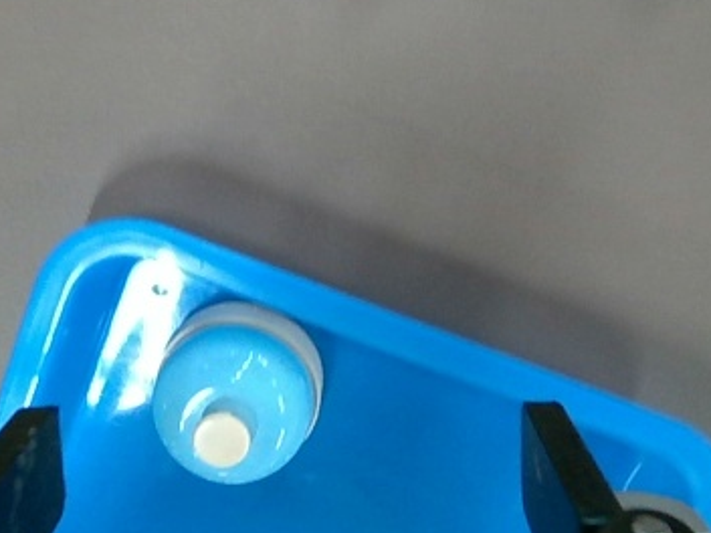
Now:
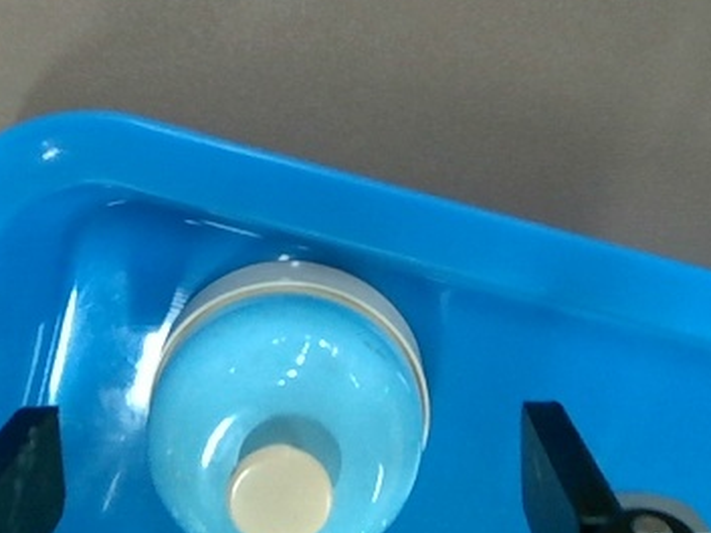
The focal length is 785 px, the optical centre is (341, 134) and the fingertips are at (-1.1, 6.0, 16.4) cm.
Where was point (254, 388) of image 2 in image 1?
[216, 379]
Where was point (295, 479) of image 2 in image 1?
[230, 432]
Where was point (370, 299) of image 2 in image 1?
[295, 335]
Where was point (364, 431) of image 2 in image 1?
[274, 410]
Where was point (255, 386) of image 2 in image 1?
[217, 378]
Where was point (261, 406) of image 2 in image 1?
[218, 390]
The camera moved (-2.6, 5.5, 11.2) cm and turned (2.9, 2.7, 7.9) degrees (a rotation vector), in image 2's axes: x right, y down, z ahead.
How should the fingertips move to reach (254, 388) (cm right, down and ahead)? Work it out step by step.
In image 1: (216, 379)
Lens distortion: small
Corrected for the turn = (216, 379) rotated by (-2.9, -2.7, -7.9) degrees = (214, 443)
Shift in y = 443 - 388 = 55 px
Pixels from centre = 443 - 134 = 309 px
Depth = (focal length * move down - pixels from centre * move ahead) / shift = (785 * 5.5 - 309 * 11.2) / 55 = (4317.5 - 3460.8) / 55 = 856.7 / 55 = 15.6 cm
Right of the camera = (x - centre x) * depth / focal length = (254 - 341) * 15.6 / 785 = -1.7 cm
Down from the camera = (y - centre y) * depth / focal length = (388 - 134) * 15.6 / 785 = 5.0 cm
Offset = (right, down, depth) - fingertips = (-1.7, 5.0, 15.6) - (-1.1, 6.0, 16.4) = (-0.6, -1.0, -0.8) cm
Between the fingers? yes
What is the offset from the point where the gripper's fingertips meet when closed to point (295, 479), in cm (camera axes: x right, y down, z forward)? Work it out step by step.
In image 1: (230, 432)
Lens distortion: small
Corrected for the turn = (230, 432) rotated by (-2.9, -2.7, -7.9) degrees = (235, 496)
Shift in x = 235 - 295 = -60 px
Pixels from centre = 235 - 341 = -106 px
Depth = (focal length * move right - pixels from centre * move ahead) / shift = (785 * (-2.6) - (-106) * 11.2) / (-60) = (-2041 - (-1187.2)) / (-60) = -853.8 / (-60) = 14.2 cm
Right of the camera = (x - centre x) * depth / focal length = (295 - 341) * 14.2 / 785 = -0.8 cm
Down from the camera = (y - centre y) * depth / focal length = (479 - 134) * 14.2 / 785 = 6.2 cm
Offset = (right, down, depth) - fingertips = (-0.8, 6.2, 14.2) - (-1.1, 6.0, 16.4) = (0.3, 0.2, -2.2) cm
Between the fingers? yes
